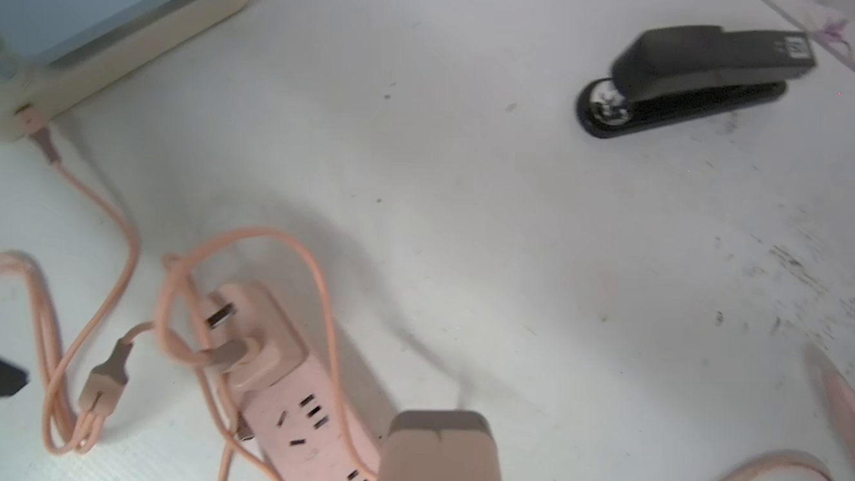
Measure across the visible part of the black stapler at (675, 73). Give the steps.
True span: about 14.7 cm
Endpoints: (579, 95), (810, 44)
Span in pixels = sqrt((810 - 579)^2 + (95 - 44)^2) = 237 px
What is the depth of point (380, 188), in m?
0.271
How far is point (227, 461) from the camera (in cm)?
23.8
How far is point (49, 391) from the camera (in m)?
0.228
